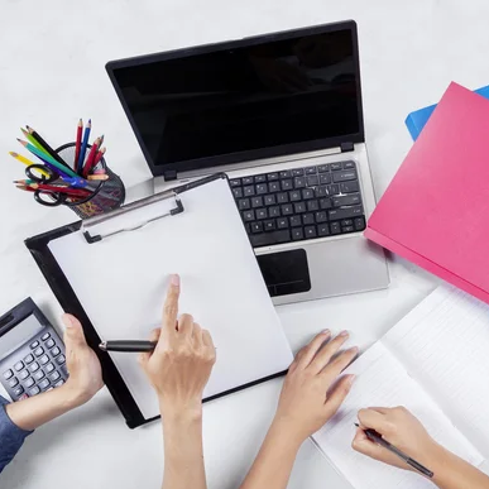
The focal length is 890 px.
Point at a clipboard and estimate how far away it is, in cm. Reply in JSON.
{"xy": [152, 234], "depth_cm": 105.9}
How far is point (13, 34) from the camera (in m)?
1.348
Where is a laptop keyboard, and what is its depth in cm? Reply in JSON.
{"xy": [300, 204], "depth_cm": 121.8}
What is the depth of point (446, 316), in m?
1.201
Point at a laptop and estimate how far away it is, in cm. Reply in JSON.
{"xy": [268, 148], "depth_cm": 122.5}
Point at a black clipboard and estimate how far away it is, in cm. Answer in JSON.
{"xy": [90, 330], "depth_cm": 110.7}
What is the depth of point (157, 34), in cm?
133.5
